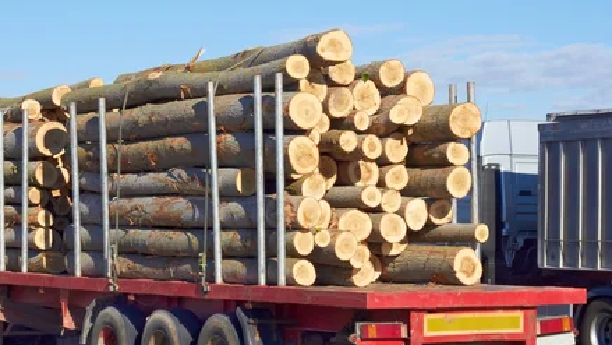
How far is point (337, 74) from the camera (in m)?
13.52
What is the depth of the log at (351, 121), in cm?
1350.8
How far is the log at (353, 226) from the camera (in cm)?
1336.7
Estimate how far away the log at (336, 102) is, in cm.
1335.9
